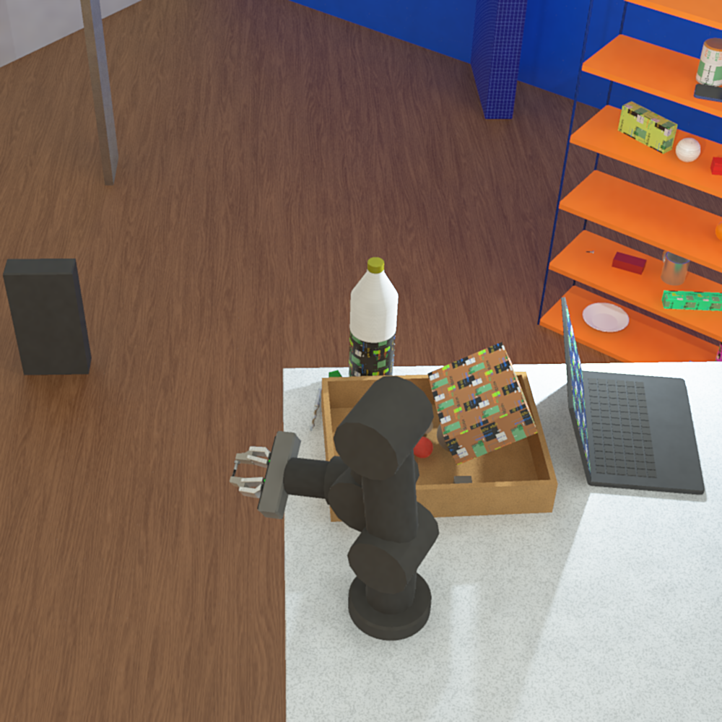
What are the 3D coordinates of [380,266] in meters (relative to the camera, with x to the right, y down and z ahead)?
(0.035, -0.173, 2.165)

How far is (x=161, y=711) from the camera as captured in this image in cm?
276.6

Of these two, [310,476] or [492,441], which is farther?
[492,441]

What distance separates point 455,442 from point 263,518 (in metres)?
1.256

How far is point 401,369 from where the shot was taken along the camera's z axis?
2.423m

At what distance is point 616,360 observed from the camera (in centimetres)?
375.4

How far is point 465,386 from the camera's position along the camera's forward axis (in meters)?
2.174

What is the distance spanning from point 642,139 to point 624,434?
1390mm

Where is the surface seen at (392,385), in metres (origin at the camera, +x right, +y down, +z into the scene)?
(0.045, 0.036, 1.707)

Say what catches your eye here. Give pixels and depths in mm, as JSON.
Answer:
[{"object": "box", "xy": [480, 403], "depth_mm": 2111}, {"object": "bottle", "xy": [372, 323], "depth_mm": 2214}]

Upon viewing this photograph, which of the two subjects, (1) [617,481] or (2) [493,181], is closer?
(1) [617,481]

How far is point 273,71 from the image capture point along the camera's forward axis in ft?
16.809

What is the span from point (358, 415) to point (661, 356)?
2296 mm

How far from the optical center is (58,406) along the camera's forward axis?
3.523m

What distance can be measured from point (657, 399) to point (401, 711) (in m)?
0.880

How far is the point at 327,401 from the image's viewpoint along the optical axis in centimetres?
223.4

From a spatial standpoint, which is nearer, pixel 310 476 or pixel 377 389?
pixel 377 389

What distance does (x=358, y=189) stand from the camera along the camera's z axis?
14.598ft
